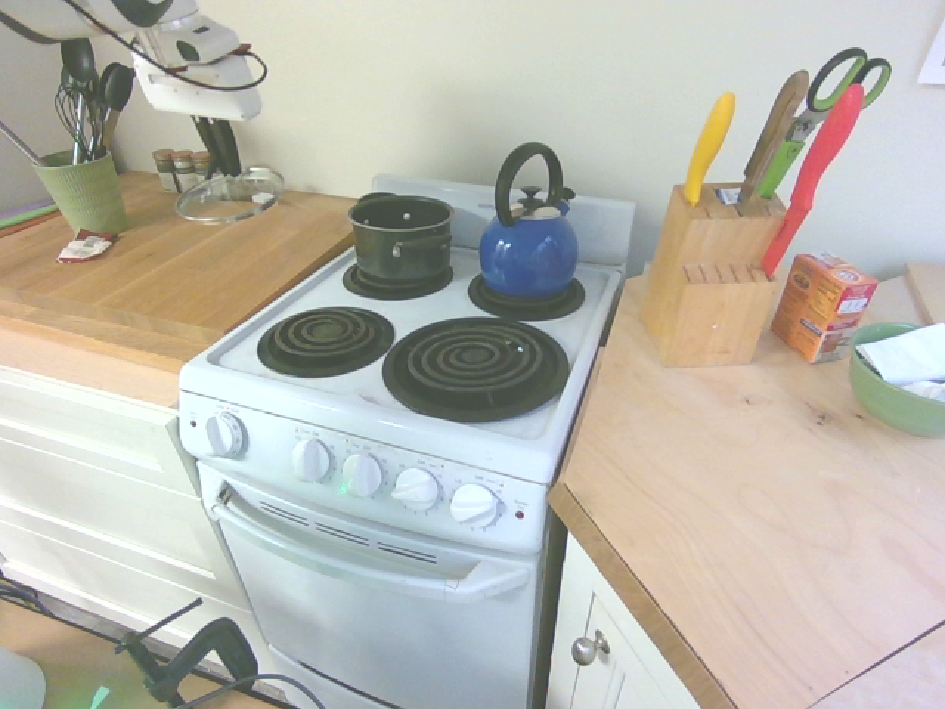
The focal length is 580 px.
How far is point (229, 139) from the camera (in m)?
0.85
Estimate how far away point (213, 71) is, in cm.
73.5
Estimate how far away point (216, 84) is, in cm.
76.3
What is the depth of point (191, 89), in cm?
78.8
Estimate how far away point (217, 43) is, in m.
0.72
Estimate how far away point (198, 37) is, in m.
0.72
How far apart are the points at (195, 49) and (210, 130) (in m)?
0.14
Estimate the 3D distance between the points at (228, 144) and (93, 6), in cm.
24.6
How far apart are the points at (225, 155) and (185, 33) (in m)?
0.17
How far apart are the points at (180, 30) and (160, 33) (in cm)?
2.4
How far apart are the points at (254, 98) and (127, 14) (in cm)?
17.1
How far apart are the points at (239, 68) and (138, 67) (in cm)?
17.8
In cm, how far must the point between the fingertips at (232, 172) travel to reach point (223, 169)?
1.4
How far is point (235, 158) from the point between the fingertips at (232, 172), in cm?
2.5
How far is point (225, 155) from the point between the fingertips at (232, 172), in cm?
3.7
